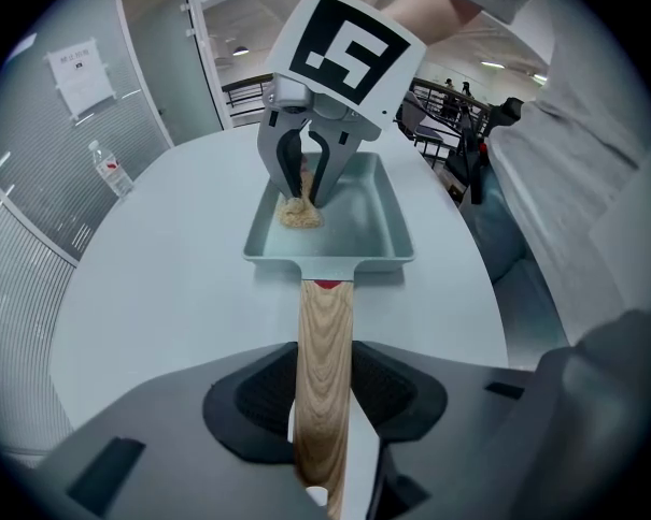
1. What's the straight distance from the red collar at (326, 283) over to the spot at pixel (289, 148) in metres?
~0.150 metres
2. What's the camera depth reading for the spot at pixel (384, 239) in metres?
~0.195 metres
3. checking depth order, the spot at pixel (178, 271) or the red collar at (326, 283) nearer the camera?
the red collar at (326, 283)
